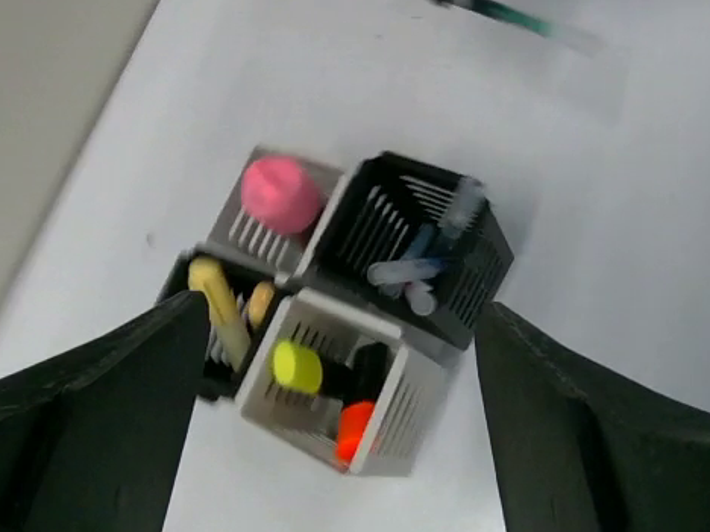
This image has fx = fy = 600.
### Depth difference? the point at (248, 525) vs. the point at (581, 526). (Unit: mm) Say it as you would aloud.
three hundred fifty-eight millimetres

### closer one? the yellow highlighter at (295, 366) / the point at (50, 56)
the yellow highlighter at (295, 366)

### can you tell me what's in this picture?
a gripper's two dark fingers are over a white surface with four small slatted baskets holding a round pink thing, some clear tubes, a pale yellow stick-like item, and black items with bright yellow and orange ends.

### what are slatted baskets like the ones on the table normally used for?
they're used for storing and sorting small items.

### Could you estimate how far the spot at (238, 220) is from the camera? (Unit: mm) Say it as you would aloud.
four hundred three millimetres

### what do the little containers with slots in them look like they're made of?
they look like they're made of plastic.

